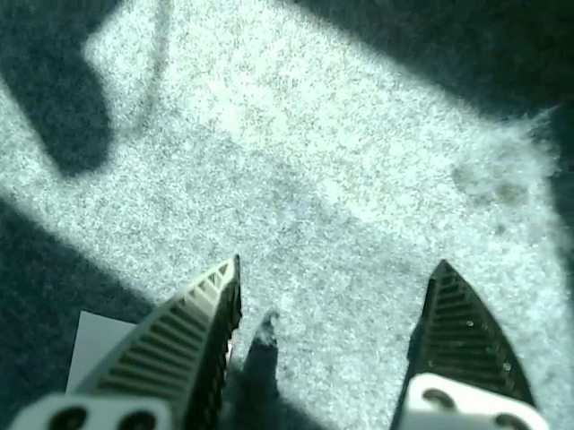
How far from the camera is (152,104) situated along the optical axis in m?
0.172

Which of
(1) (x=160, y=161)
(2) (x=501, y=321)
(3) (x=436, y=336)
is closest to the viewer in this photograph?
(3) (x=436, y=336)

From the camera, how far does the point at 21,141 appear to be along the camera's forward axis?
0.597 ft

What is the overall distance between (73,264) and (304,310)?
10.1cm

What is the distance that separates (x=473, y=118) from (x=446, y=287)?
75 mm

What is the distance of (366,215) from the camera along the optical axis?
0.155 m

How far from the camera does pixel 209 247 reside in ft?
0.542

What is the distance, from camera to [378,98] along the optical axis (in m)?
0.158

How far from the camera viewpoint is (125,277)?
0.170m

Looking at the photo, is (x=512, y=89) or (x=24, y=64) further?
(x=24, y=64)

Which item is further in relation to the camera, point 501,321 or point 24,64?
point 24,64

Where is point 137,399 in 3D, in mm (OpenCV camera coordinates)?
(-25, 32, 70)

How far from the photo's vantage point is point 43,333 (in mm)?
175

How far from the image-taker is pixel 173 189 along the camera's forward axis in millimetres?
169

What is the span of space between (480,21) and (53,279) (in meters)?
0.203

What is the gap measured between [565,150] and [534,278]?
4.8 cm

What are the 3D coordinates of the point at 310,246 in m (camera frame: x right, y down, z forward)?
(0.010, 0.012, 0.158)

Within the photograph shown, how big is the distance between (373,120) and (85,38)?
130 millimetres

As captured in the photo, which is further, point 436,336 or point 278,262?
point 278,262

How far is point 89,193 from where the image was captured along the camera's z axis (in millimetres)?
175

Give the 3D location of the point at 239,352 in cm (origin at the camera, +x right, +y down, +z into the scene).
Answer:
(-1.8, 5.4, 16.1)

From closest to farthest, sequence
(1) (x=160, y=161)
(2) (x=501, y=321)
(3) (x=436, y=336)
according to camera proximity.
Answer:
1. (3) (x=436, y=336)
2. (2) (x=501, y=321)
3. (1) (x=160, y=161)

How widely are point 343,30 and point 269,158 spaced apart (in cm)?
5.9
